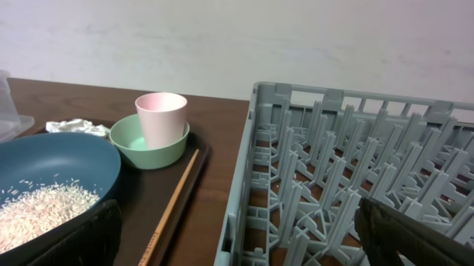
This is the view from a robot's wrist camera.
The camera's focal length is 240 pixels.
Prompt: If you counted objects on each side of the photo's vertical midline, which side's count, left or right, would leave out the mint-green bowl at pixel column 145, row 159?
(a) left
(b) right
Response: b

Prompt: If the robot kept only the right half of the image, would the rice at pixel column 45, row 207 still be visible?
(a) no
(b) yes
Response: a

